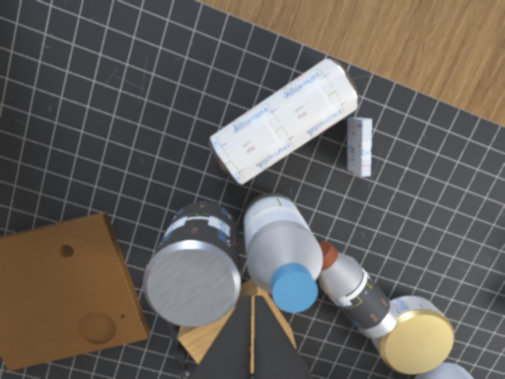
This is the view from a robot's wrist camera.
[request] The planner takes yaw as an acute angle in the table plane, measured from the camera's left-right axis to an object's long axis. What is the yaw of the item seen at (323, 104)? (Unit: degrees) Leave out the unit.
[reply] 33
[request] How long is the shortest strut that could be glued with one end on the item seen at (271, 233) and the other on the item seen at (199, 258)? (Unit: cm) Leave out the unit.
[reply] 0.7
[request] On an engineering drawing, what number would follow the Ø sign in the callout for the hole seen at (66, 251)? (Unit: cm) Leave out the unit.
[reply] 1.5
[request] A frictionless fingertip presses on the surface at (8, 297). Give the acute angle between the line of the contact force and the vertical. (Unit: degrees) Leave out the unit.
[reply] 0
